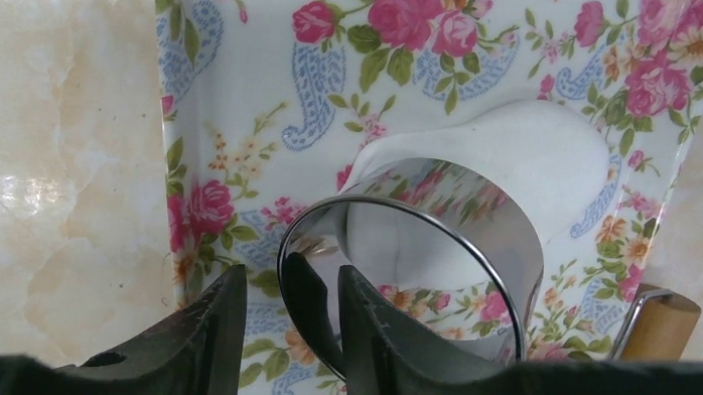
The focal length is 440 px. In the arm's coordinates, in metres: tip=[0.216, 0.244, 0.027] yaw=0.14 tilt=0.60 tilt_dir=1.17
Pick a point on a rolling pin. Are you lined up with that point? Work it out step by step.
Rolling pin: pixel (664, 313)
Where the gripper would land if it went straight down: (286, 265)
Error right in the picture ≈ 0.187 m
Error up in the picture ≈ -0.048 m
Picture right, in the arm's axes = (cos(yaw), sin(yaw)) = (cos(0.14), sin(0.14)) = (0.990, 0.140)
Picture up, in the arm's axes = (-sin(yaw), cos(yaw)) = (-0.140, 0.990)
Move = error right × picture right + error up × picture up = 0.187 × (0.990, 0.140) + (-0.048) × (-0.140, 0.990) = (0.192, -0.021) m
Target = tip + move = (0.216, 0.244) + (0.192, -0.021) = (0.408, 0.223) m
Length of the move = √(0.192² + (-0.021)²) = 0.193 m
Lined up (within 0.02 m)? 0.193 ≥ 0.02, so no
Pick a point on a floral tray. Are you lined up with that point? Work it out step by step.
Floral tray: pixel (323, 60)
Where the gripper would land if it went straight down: (286, 265)
Error right in the picture ≈ 0.014 m
Error up in the picture ≈ 0.069 m
Picture right, in the arm's axes = (cos(yaw), sin(yaw)) = (cos(0.14), sin(0.14)) = (0.990, 0.140)
Picture up, in the arm's axes = (-sin(yaw), cos(yaw)) = (-0.140, 0.990)
Move = error right × picture right + error up × picture up = 0.014 × (0.990, 0.140) + 0.069 × (-0.140, 0.990) = (0.004, 0.070) m
Target = tip + move = (0.216, 0.244) + (0.004, 0.070) = (0.220, 0.314) m
Length of the move = √(0.004² + 0.070²) = 0.070 m
Lined up (within 0.02 m)? 0.070 ≥ 0.02, so no
